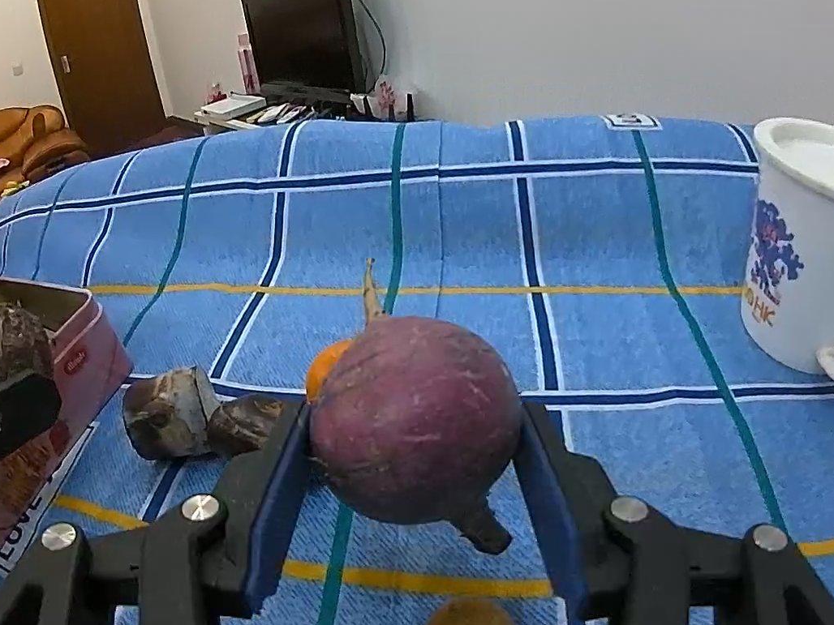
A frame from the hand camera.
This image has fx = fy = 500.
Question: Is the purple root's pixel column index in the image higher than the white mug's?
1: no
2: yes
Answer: 1

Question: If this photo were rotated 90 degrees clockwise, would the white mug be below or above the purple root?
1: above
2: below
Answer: 2

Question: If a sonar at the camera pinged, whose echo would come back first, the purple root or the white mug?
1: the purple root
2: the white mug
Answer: 1

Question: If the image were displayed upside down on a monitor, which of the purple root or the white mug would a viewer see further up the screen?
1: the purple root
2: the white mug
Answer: 1

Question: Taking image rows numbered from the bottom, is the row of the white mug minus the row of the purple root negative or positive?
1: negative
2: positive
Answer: 2

